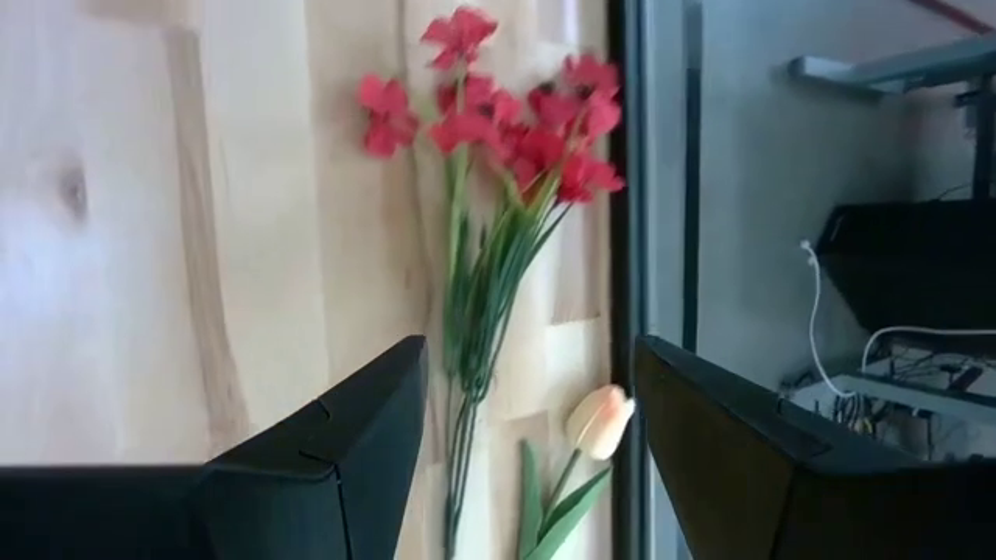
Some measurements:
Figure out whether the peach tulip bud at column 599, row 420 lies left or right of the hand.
Right

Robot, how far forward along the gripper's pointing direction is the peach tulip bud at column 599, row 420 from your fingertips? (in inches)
6.3 in

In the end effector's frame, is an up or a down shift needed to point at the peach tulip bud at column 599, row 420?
Down

